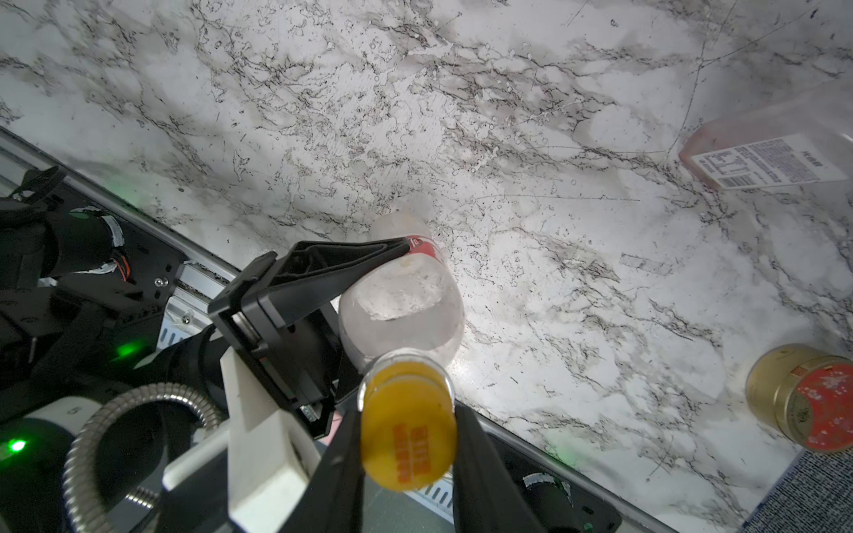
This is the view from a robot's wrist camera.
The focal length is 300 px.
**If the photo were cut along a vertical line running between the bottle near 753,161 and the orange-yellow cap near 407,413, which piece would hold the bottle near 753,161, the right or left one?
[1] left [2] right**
[2]

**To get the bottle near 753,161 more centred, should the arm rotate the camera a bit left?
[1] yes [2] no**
[2]

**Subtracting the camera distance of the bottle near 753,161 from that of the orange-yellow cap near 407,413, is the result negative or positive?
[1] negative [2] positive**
[1]

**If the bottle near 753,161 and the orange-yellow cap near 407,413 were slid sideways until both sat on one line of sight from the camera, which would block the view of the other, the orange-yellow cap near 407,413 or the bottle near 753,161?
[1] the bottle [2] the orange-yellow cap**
[2]

